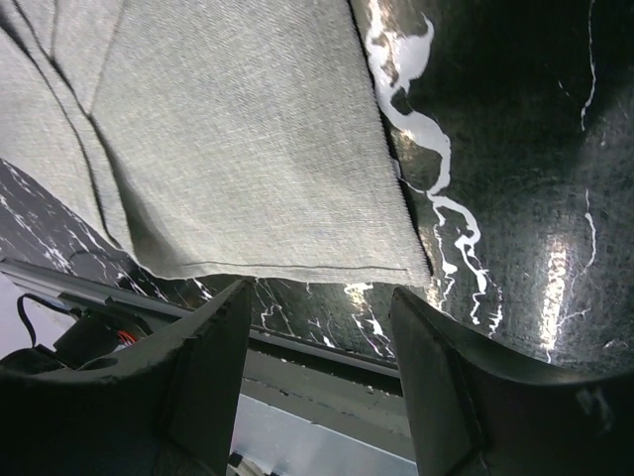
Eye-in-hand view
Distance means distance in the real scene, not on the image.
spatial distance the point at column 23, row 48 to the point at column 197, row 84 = 12.5 centimetres
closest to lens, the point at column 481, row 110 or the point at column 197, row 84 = The point at column 481, row 110
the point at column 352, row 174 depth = 17.1 centimetres
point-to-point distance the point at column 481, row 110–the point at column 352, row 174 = 6.0 centimetres
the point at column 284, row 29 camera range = 14.0 centimetres
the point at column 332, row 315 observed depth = 26.2 centimetres
